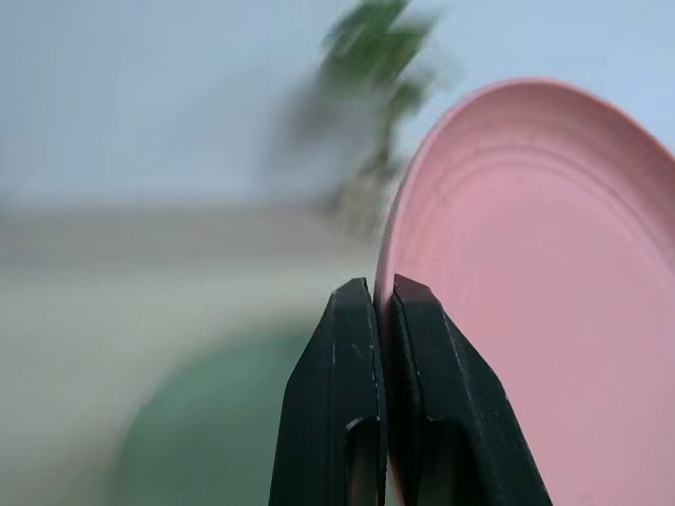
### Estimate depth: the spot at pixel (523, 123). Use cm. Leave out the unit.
16.3

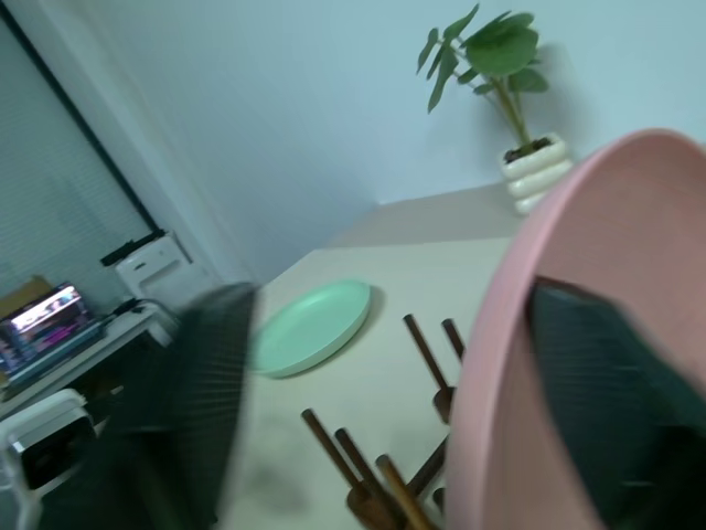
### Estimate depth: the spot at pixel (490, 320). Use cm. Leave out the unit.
9.2

